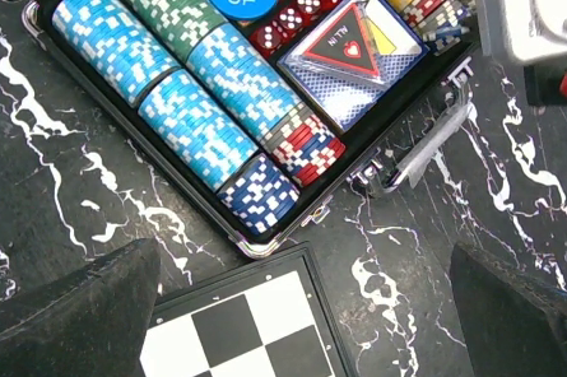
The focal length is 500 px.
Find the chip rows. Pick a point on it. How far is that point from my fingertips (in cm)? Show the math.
Where the fingertips would meet: at (304, 253), depth ≈ 14.9 cm
Chip rows: at (185, 74), depth ≈ 30.0 cm
Forward = object depth − fingertip depth = 30.0 − 14.9 = 15.1 cm
Right of the fingertips ≈ -7.4 cm
Down from the fingertips ≈ -8.9 cm
Straight-line distance = √(forward² + right² + down²) = √(15.1² + (-7.4)² + (-8.9)²) = 19.0 cm
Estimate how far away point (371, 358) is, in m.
0.351
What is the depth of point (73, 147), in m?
0.319
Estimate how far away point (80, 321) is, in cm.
10.0
